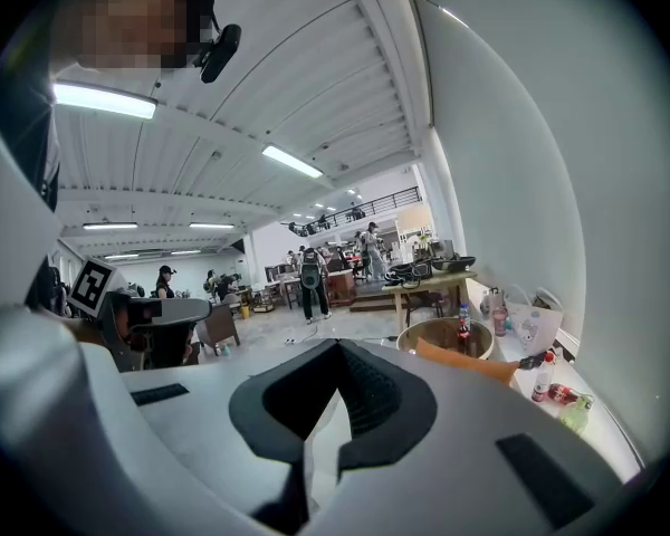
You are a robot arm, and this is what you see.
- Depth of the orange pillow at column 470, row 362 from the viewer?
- The camera is 44.8cm from the orange pillow at column 470, row 362.
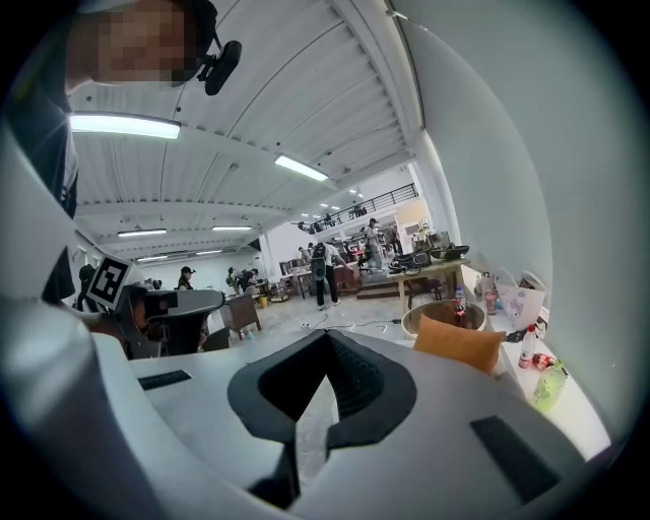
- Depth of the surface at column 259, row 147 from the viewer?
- The camera is 185.6cm from the surface at column 259, row 147.
